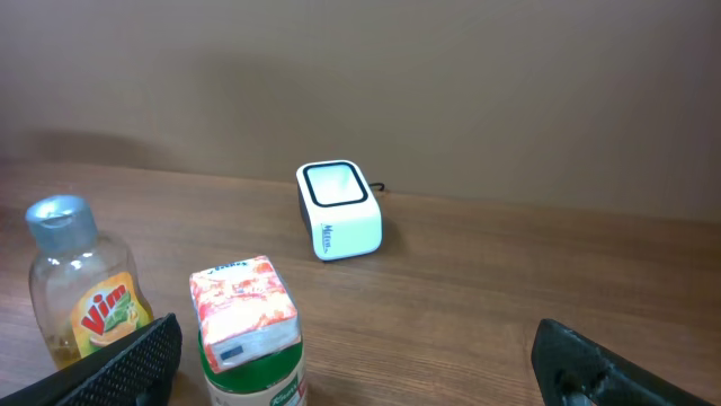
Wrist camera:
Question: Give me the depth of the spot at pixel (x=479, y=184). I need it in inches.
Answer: 23.6 inches

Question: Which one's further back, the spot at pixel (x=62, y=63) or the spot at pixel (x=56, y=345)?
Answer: The spot at pixel (x=62, y=63)

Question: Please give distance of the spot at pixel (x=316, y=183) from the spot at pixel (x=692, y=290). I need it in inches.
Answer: 17.7 inches

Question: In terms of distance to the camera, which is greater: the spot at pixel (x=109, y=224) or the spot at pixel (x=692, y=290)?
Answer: The spot at pixel (x=109, y=224)

